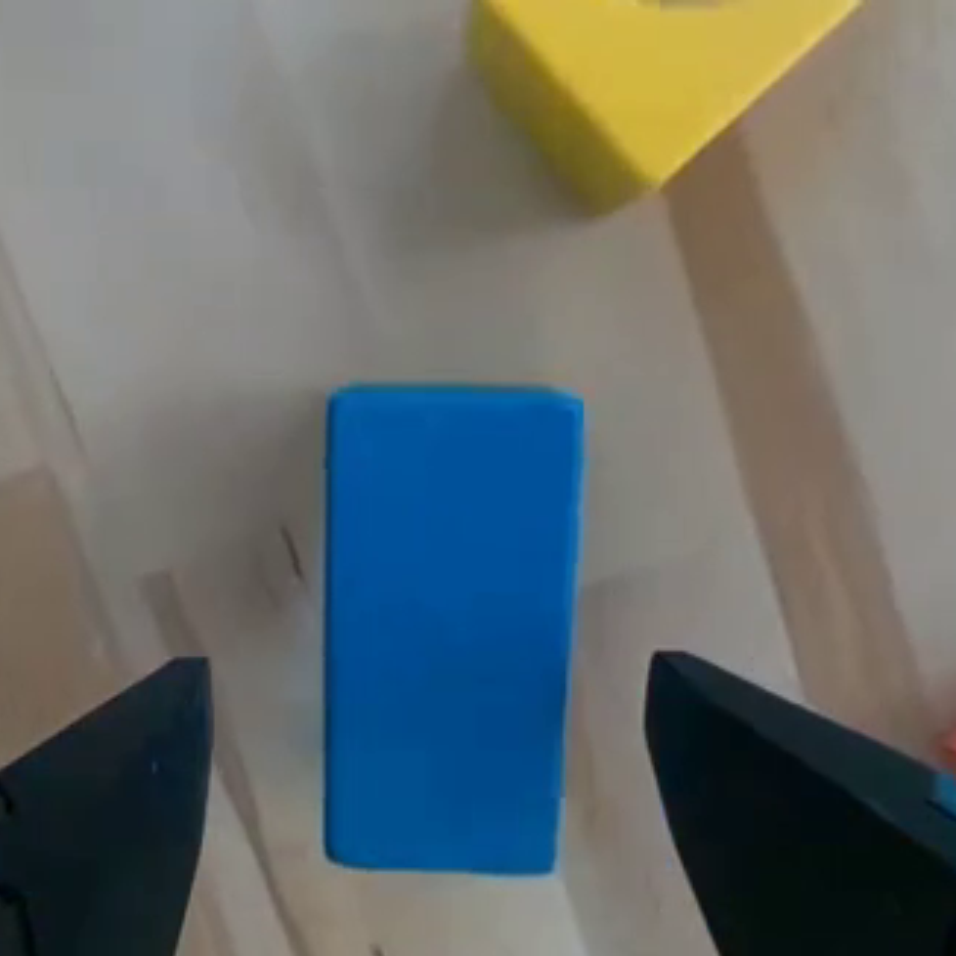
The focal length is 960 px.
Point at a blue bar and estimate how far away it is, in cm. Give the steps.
Pixel: (453, 623)
Edge pixels: (453, 388), (453, 872)
Apparent span = 872 - 388 = 484 px
Physical span ≈ 6.1 cm
Depth = focal length · physical span / apparent span = 960 · 6.1 / 484 = 12.1 cm
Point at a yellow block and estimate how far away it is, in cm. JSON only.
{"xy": [649, 71], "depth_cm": 10.1}
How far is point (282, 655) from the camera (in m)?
0.152
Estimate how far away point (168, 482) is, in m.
0.146
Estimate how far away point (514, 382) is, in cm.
14.0
